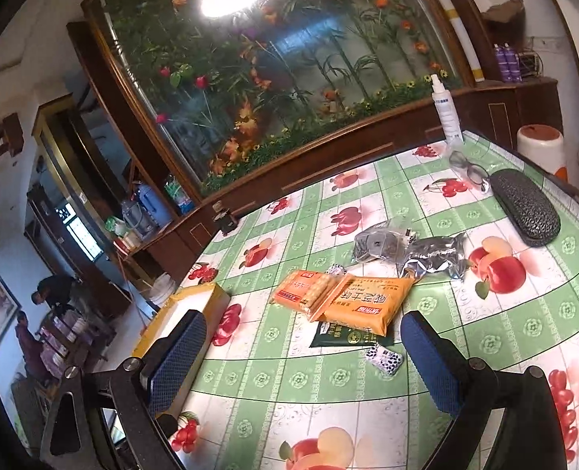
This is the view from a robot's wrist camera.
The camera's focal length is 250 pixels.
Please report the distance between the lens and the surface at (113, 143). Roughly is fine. I'd estimate 3184 mm.
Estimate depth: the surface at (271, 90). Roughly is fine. The depth is 1154 mm.
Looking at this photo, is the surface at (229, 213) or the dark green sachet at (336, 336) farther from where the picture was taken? The surface at (229, 213) is deeper.
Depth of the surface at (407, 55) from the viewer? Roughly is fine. It's roughly 926 mm from the lens.
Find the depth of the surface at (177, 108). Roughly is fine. Somewhere near 1272 mm.
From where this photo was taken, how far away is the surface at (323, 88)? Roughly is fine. Around 1130 mm.
